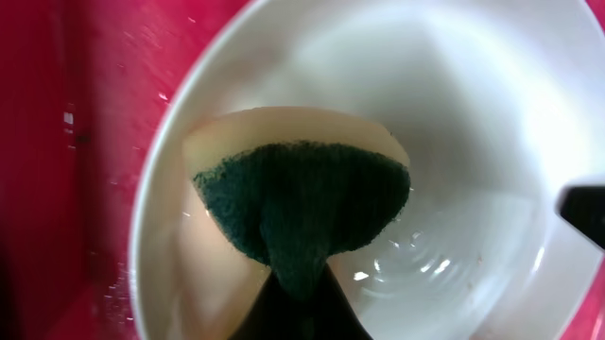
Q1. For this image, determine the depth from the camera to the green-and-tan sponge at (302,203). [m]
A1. approx. 0.077 m

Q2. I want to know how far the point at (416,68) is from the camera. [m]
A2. approx. 0.107 m

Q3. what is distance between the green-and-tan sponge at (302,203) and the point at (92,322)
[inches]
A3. approx. 3.0 in

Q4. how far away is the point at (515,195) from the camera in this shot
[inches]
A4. approx. 5.5 in

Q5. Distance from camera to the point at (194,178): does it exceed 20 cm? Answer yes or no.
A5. no

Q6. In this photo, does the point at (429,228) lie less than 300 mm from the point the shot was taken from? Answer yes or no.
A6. yes

